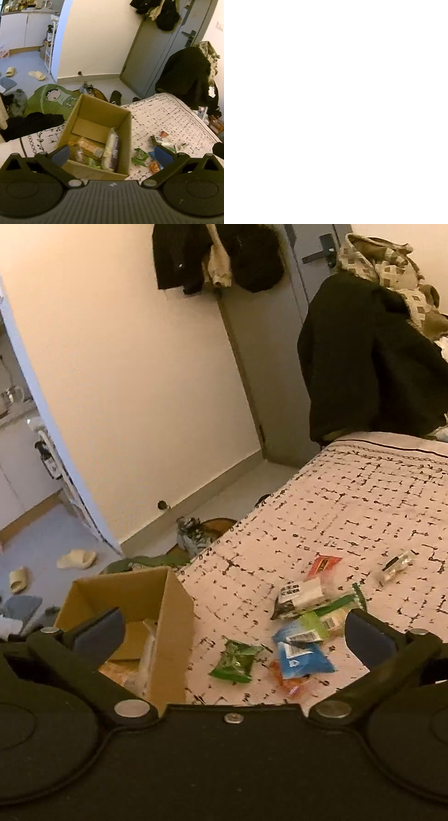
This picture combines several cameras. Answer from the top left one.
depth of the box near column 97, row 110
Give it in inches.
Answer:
14.5 in
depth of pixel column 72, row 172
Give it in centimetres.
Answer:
24.4 cm
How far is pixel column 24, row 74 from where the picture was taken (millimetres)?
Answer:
1181 mm
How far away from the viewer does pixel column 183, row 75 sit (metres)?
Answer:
0.669 m
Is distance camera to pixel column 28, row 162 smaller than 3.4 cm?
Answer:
no
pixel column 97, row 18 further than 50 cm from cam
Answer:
yes
